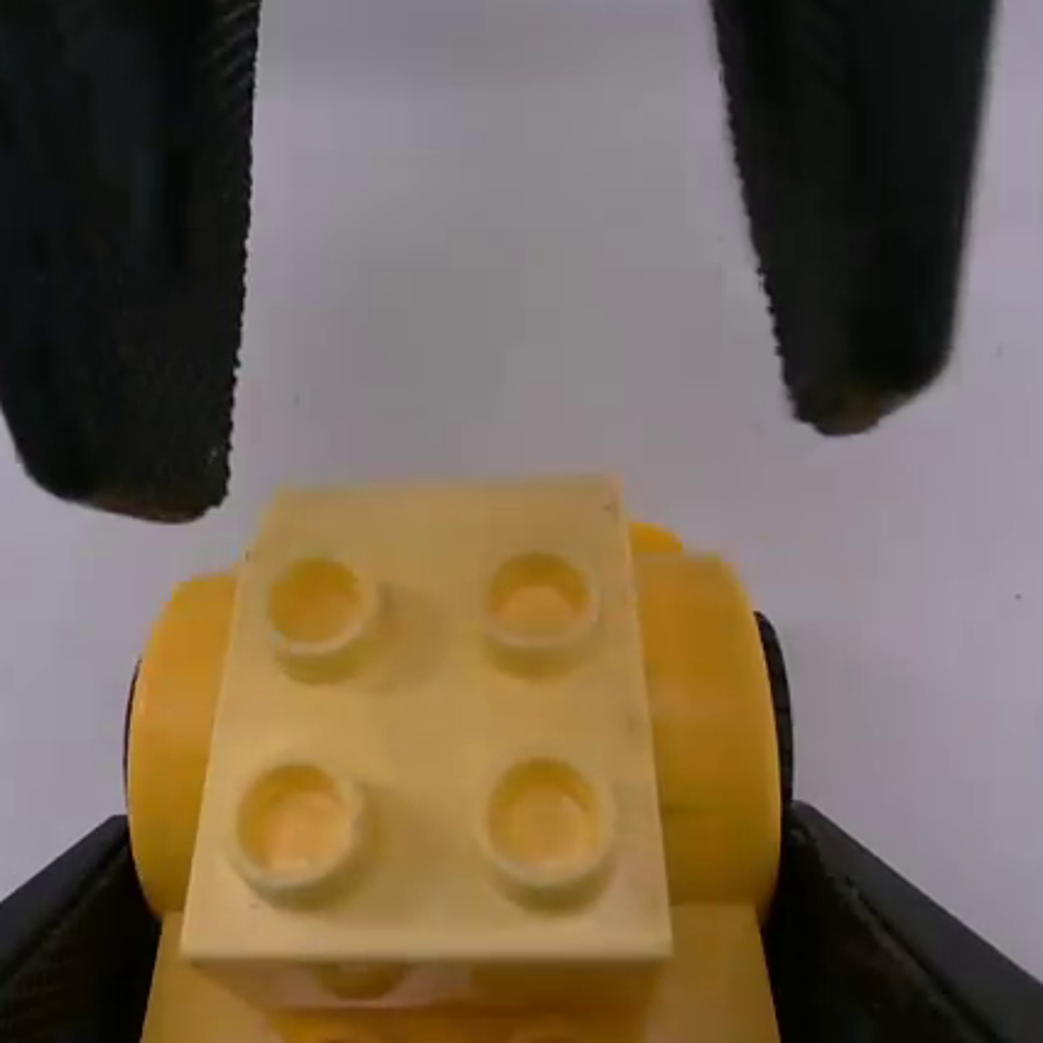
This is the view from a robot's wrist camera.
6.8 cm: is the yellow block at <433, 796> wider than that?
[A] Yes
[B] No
B
